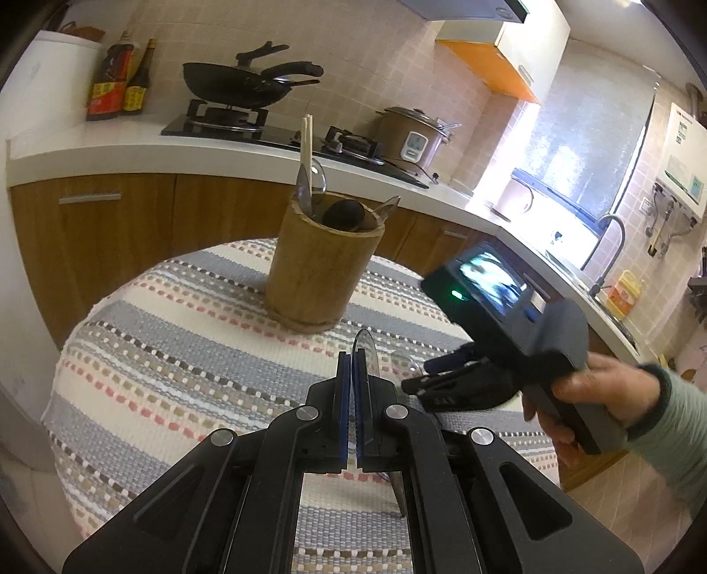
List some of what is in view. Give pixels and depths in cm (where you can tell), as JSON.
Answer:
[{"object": "stove", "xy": [276, 137]}, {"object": "rice cooker", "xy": [413, 135], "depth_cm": 89.3}, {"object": "striped cloth", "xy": [177, 353], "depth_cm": 20.5}, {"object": "bamboo utensil holder", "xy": [323, 274], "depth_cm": 24.3}, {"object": "green sleeve", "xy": [676, 436]}, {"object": "sink tap", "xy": [623, 238]}]

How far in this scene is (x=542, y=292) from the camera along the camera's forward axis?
0.815m

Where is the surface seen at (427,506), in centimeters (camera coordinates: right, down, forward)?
(1.6, 4.7, 4.5)

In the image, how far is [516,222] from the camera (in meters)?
1.317

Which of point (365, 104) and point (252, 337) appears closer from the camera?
point (252, 337)

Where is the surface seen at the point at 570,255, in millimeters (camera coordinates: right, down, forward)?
(1223, -210, 1158)

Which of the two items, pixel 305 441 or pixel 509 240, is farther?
pixel 509 240

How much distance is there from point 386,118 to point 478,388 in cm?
110.0

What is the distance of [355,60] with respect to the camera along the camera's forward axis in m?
0.796

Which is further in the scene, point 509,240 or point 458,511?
point 509,240

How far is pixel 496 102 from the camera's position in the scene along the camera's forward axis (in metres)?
1.126

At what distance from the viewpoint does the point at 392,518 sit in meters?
0.163

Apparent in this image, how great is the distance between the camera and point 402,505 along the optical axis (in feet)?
0.571

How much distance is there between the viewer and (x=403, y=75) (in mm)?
915

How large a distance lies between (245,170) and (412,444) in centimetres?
48.4

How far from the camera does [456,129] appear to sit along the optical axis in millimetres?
1240

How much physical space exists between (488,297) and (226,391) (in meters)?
0.212

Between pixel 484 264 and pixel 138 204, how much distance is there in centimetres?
52.4
